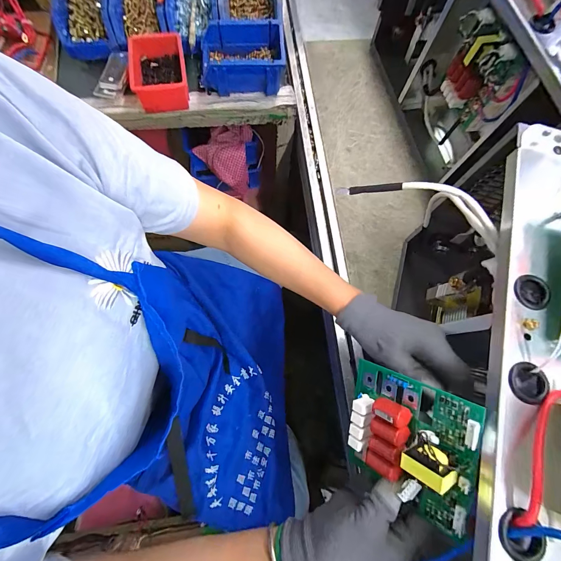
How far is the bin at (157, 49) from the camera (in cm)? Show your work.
Edge pixels: (158, 33), (158, 112)
Physical size ≈ 15.4 cm
Apparent size = 112 − 33 = 79 px
Focal length ≈ 280 px
Depth = focal length × physical size / apparent size = 280 × 15.4 / 79 = 54.6 cm
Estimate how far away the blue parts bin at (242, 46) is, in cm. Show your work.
Edge pixels: (202, 57), (286, 57)
Physical size ≈ 16.3 cm
Apparent size = 286 − 202 = 84 px
Depth = focal length × physical size / apparent size = 280 × 16.3 / 84 = 54.3 cm
